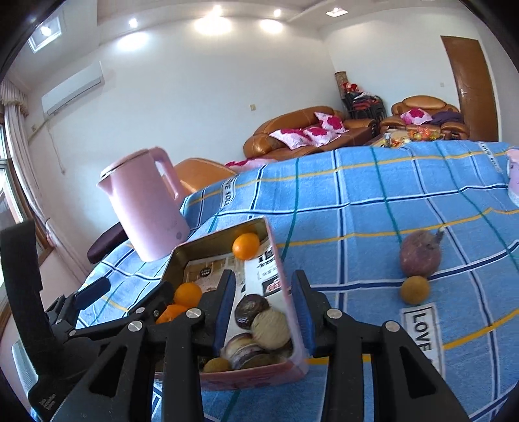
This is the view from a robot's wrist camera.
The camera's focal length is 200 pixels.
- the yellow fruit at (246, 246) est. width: 3.6 cm
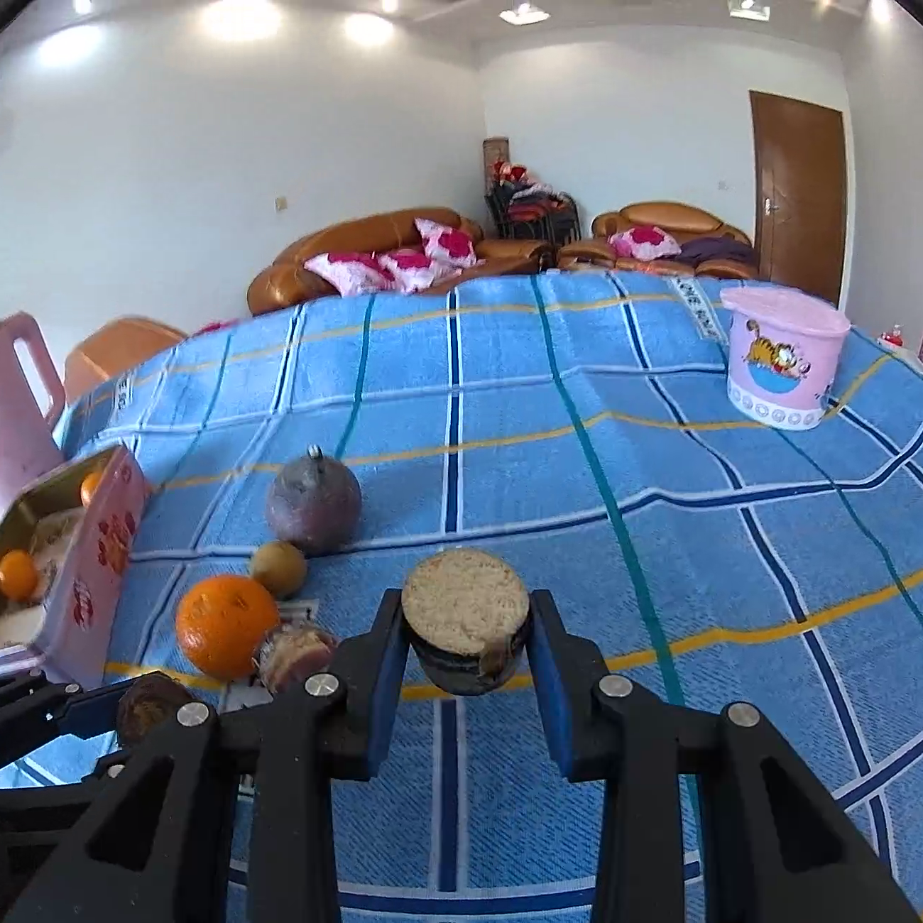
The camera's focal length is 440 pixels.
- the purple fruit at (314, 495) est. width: 4.5 cm
